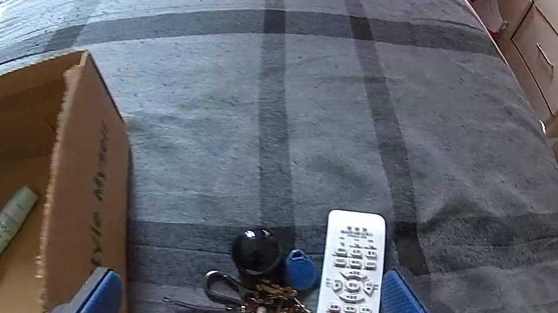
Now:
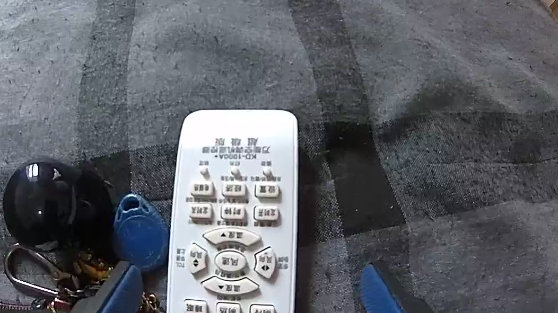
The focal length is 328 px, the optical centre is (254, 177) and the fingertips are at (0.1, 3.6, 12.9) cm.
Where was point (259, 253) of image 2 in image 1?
[366, 282]
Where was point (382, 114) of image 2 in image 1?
[422, 217]
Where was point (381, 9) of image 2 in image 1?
[429, 153]
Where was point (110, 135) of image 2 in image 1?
[283, 216]
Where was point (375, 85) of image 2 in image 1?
[420, 201]
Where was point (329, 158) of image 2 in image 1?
[395, 239]
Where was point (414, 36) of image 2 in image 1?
[445, 172]
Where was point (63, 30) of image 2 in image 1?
[237, 136]
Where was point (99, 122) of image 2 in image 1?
[275, 206]
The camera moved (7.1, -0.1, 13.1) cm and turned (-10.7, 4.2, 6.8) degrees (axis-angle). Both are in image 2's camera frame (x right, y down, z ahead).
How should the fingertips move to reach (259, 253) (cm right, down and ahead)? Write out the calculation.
Same point in image 1: (366, 282)
Lens distortion: too large to triangulate
Estimated depth ≈ 11.2 cm
Right of the camera = (x − centre x) × depth / focal length = (259 − 254) × 11.2 / 328 = 0.2 cm
Down from the camera = (y − centre y) × depth / focal length = (253 − 177) × 11.2 / 328 = 2.6 cm
From the fingertips = (right, down, depth) − fingertips = (0.2, 2.6, 11.2) − (0.1, 3.6, 12.9) = (0.1, -1.0, -1.7) cm
Would closing now pinch that exact spot? maybe
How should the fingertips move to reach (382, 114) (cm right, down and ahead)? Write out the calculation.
Same point in image 1: (422, 217)
Lens distortion: too large to triangulate
Estimated depth ≈ 14.4 cm
Right of the camera ≈ 6.0 cm
Down from the camera ≈ -3.0 cm
From the fingertips = (right, down, depth) − fingertips = (6.0, -3.0, 14.4) − (0.1, 3.6, 12.9) = (5.9, -6.6, 1.5) cm
Would closing now pinch that exact spot? no
